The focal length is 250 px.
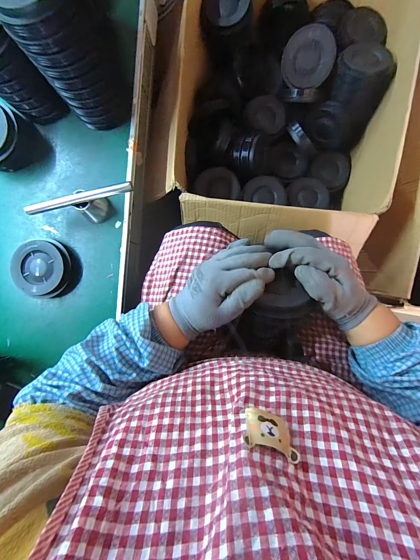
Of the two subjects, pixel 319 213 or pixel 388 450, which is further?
pixel 319 213

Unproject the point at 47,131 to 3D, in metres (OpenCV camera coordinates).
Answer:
(-0.344, -0.315, 0.523)

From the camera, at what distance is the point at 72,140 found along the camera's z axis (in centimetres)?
52.4

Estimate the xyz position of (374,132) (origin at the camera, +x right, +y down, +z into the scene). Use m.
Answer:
(0.421, -0.379, 0.633)

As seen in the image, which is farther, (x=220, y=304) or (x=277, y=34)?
(x=277, y=34)

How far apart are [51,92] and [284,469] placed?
665 mm

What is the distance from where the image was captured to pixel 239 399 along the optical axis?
0.739 feet

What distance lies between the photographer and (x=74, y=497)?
0.553ft

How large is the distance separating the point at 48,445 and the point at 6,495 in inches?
1.66

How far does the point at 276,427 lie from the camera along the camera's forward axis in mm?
200

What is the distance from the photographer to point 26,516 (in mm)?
173

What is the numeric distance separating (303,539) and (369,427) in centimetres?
11.3

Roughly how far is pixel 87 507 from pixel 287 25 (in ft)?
3.495

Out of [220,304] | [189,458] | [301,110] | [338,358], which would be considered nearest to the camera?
[189,458]

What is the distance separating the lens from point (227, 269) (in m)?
0.298

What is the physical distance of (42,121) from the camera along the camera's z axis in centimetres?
51.8

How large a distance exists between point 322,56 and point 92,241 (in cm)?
69.0

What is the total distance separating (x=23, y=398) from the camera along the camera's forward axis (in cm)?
27.8

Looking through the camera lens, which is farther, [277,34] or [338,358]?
[277,34]

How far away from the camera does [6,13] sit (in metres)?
0.328

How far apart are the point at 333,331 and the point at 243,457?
263 millimetres

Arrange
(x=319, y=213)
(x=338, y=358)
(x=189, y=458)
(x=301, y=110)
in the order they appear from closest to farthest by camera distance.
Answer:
(x=189, y=458) < (x=338, y=358) < (x=319, y=213) < (x=301, y=110)

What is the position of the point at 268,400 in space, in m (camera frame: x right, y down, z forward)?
(0.054, 0.111, 0.228)
